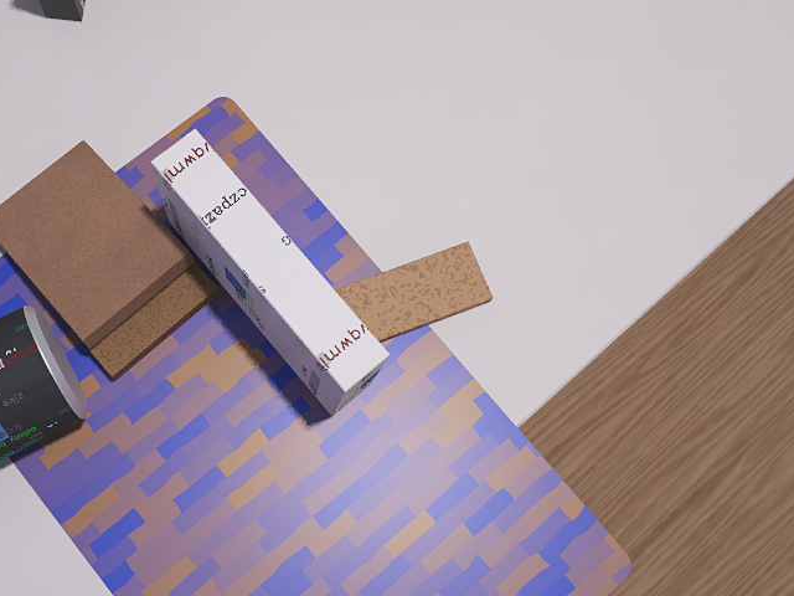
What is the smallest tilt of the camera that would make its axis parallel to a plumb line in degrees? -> Roughly 16 deg.
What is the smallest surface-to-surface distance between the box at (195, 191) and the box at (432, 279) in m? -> Roughly 0.006 m.
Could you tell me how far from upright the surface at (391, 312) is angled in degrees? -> Roughly 90 deg.
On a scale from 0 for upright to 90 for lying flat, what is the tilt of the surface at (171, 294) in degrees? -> Roughly 90 deg.
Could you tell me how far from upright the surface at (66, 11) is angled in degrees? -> Roughly 0 deg.
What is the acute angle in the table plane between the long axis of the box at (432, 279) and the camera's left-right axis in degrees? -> Roughly 22 deg.
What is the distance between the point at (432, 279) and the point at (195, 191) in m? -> Roughly 0.174 m.
